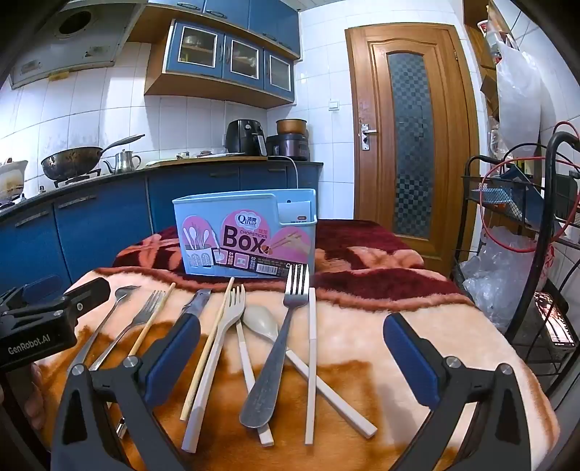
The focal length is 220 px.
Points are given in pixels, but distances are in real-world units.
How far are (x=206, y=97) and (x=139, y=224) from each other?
42.50 inches

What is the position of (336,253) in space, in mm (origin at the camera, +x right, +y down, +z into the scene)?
(73, 2, 350)

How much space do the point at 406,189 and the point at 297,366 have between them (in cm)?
138.1

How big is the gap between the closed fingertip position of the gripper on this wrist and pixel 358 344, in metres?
0.073

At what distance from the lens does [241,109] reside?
1443mm

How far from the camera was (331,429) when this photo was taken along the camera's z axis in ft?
0.308

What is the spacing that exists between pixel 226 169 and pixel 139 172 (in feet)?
1.361

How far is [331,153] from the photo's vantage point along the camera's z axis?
148.6 cm

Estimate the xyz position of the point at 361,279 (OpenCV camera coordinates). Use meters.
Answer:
(0.085, 0.033, 0.259)

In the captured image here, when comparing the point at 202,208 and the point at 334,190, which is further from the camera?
the point at 334,190

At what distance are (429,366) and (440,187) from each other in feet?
4.647

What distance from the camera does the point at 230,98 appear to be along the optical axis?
1.272 meters

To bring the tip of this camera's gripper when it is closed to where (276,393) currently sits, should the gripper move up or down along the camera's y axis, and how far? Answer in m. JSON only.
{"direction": "down", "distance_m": 0.047}

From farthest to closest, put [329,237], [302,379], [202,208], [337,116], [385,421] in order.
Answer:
[337,116], [329,237], [202,208], [302,379], [385,421]

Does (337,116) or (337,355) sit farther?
(337,116)

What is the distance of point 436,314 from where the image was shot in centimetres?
18.4

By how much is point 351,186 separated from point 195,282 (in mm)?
1431

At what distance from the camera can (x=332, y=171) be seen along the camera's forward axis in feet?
5.020

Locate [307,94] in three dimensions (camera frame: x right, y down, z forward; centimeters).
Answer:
(13.5, -122.2, 141.0)

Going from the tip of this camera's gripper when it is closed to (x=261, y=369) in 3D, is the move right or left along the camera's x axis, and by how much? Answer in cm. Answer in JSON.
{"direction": "left", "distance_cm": 2.0}

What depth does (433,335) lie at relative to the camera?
0.513 feet

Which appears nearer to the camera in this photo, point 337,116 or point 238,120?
point 238,120

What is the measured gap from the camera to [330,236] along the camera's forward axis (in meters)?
0.435

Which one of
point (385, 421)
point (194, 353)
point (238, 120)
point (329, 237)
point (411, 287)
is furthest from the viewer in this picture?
point (238, 120)

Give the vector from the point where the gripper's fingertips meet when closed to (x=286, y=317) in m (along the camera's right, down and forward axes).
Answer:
(-0.005, 0.022, 0.065)

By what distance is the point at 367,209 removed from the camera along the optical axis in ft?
4.530
